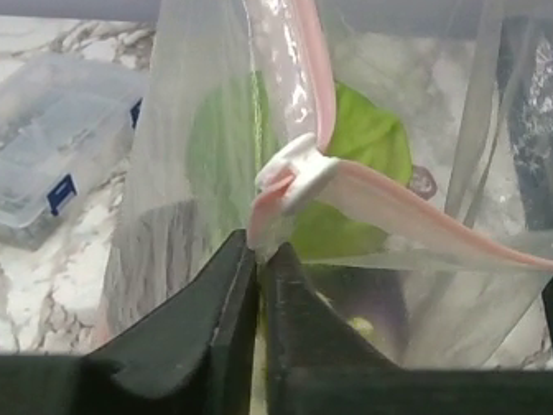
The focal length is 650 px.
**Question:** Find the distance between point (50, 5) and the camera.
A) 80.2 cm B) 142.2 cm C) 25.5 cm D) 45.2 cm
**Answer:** A

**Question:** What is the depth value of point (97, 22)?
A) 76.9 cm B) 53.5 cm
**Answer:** A

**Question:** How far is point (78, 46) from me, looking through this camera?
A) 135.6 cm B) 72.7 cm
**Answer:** B

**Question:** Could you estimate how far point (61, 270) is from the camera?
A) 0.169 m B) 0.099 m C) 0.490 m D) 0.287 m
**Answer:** C

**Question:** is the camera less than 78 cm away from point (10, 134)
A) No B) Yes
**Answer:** B

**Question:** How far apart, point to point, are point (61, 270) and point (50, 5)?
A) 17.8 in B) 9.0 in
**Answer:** A

